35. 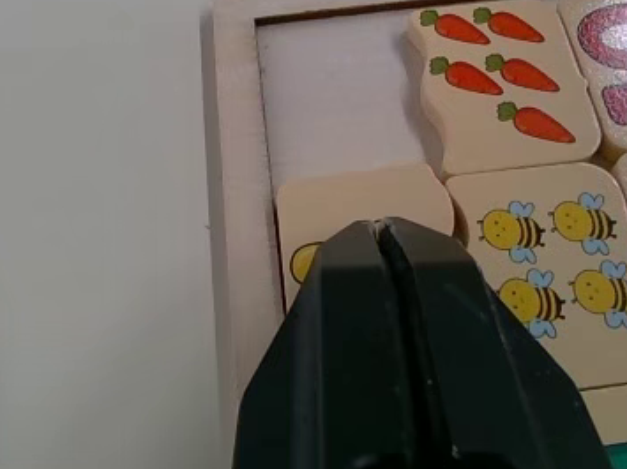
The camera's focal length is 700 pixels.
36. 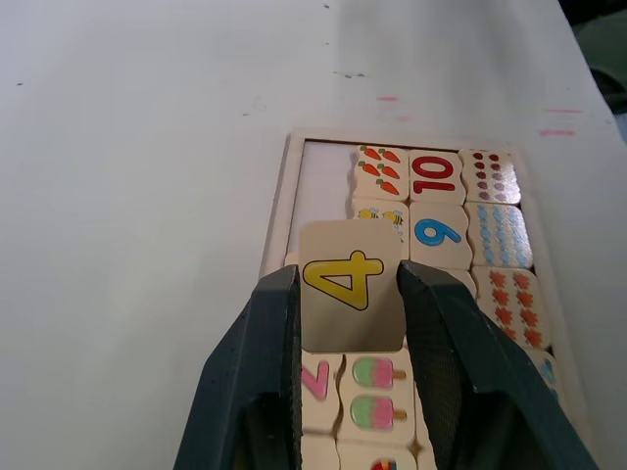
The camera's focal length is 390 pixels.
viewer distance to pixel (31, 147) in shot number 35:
12 centimetres
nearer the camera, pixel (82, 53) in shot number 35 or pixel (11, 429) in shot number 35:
pixel (11, 429) in shot number 35
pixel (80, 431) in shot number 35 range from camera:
10 centimetres
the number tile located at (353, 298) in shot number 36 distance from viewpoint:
10 centimetres
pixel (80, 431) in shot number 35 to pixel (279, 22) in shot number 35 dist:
8 centimetres
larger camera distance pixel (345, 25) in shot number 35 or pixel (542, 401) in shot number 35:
pixel (345, 25) in shot number 35
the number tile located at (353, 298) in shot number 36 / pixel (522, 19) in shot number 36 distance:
30 centimetres
